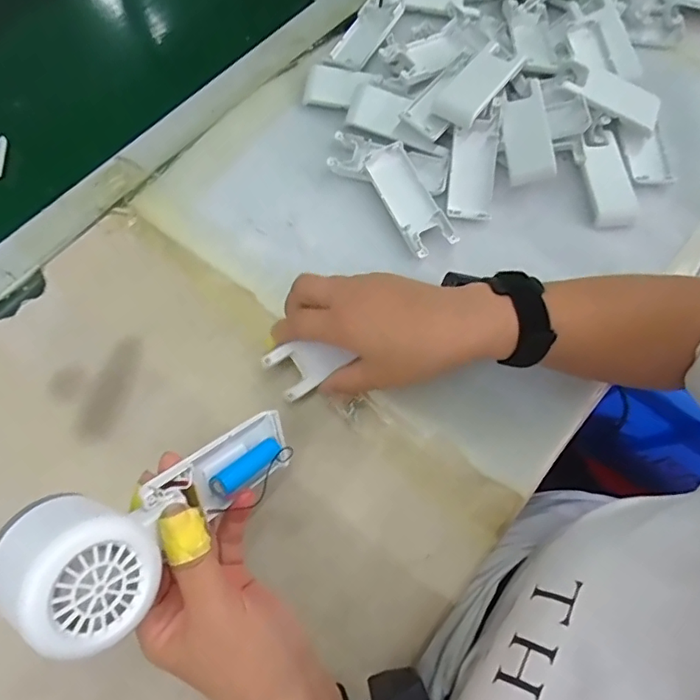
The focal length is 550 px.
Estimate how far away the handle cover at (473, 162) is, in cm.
47.6
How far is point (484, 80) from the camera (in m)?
0.473
